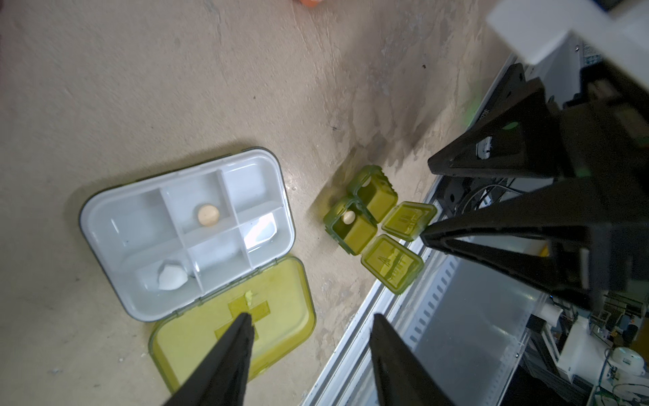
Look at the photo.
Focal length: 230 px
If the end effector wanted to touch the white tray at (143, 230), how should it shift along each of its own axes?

left by 0.085 meters, up by 0.023 meters and forward by 0.032 meters

